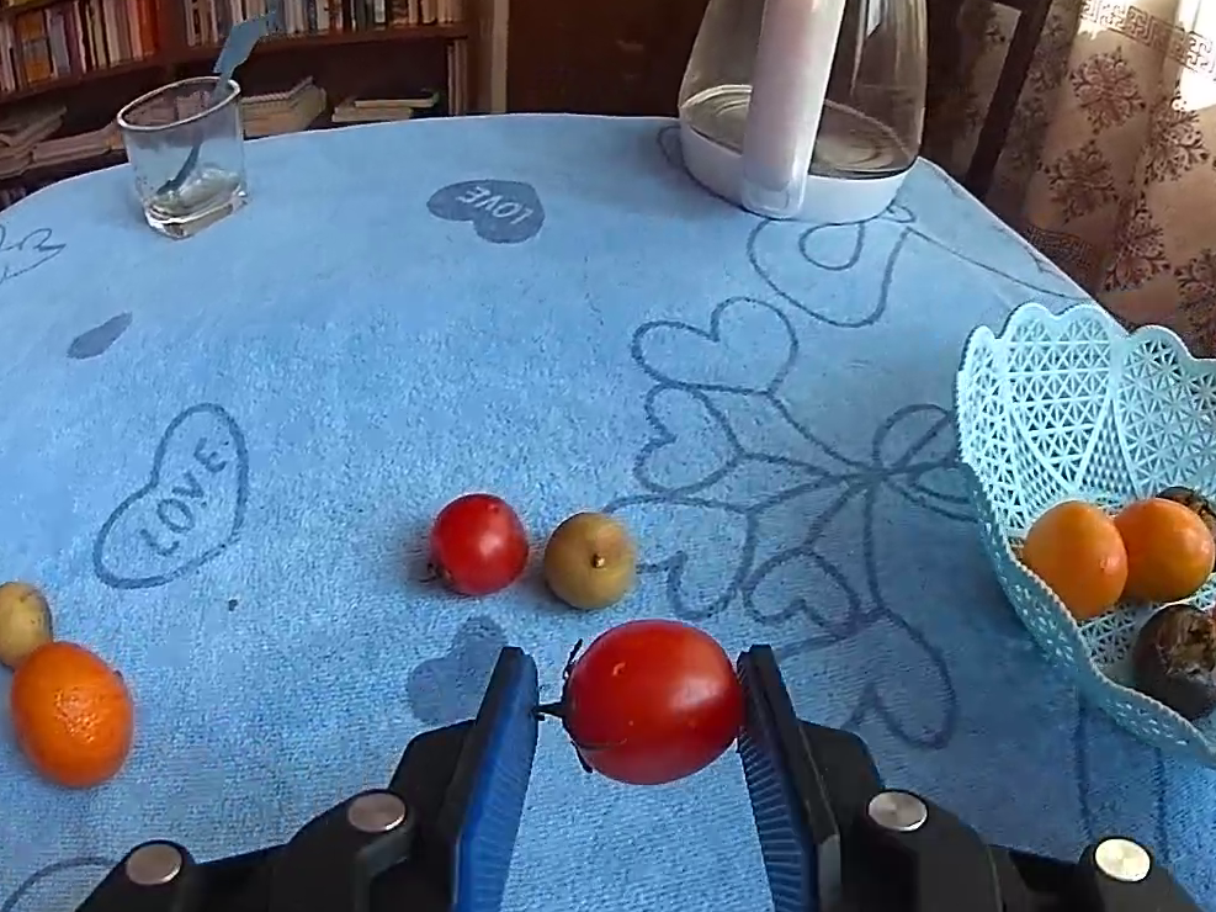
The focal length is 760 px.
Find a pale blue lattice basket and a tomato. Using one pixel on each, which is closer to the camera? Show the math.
Pale blue lattice basket: pixel (1071, 409), depth ≈ 28.5 cm
Tomato: pixel (653, 704), depth ≈ 10.8 cm
Compare the depths: 10.8 < 28.5
Closer: tomato
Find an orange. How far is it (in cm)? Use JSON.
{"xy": [72, 704], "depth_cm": 14.5}
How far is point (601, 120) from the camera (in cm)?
50.1
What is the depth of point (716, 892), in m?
0.164
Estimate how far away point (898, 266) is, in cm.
38.5
